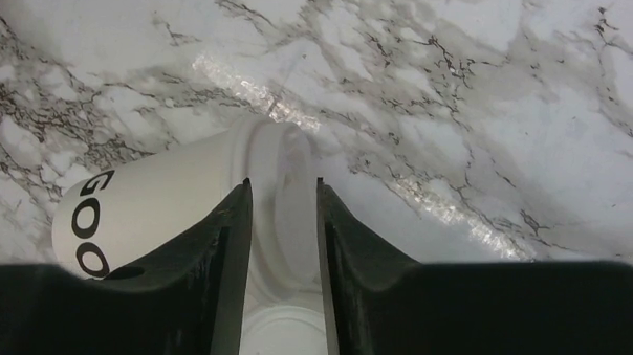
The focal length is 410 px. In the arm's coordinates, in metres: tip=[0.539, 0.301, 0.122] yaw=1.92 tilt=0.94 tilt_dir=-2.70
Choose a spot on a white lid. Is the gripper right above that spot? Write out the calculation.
White lid: pixel (284, 347)
Going straight down, the gripper lands at: (311, 181)
Offset right in the image: about -0.014 m
Offset up in the image: about -0.091 m
Image right, in the arm's axes = (cos(yaw), sin(yaw)) = (cos(1.92), sin(1.92)) = (-0.342, 0.940)
Image up, in the arm's axes = (-sin(yaw), cos(yaw)) = (-0.940, -0.342)
Move = offset right * image right + offset up * image up = -0.014 * (-0.342, 0.940) + (-0.091) * (-0.940, -0.342) = (0.090, 0.018) m
New position = tip + move = (0.539, 0.301) + (0.090, 0.018) = (0.629, 0.319) m
Length of the move = sqrt(0.090^2 + 0.018^2) = 0.092 m
Lined up (within 0.02 m)? 0.092 >= 0.02, so no
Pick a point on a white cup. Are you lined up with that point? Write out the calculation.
White cup: pixel (119, 215)
Going straight down, the gripper lands at: (311, 181)
Offset right in the image: about -0.077 m
Offset up in the image: about -0.011 m
Image right, in the arm's axes = (cos(yaw), sin(yaw)) = (cos(1.92), sin(1.92)) = (-0.342, 0.940)
Image up, in the arm's axes = (-sin(yaw), cos(yaw)) = (-0.940, -0.342)
Move = offset right * image right + offset up * image up = -0.077 * (-0.342, 0.940) + (-0.011) * (-0.940, -0.342) = (0.037, -0.069) m
New position = tip + move = (0.539, 0.301) + (0.037, -0.069) = (0.576, 0.232) m
Length of the move = sqrt(0.037^2 + (-0.069)^2) = 0.078 m
Lined up (within 0.02 m)? 0.078 >= 0.02, so no
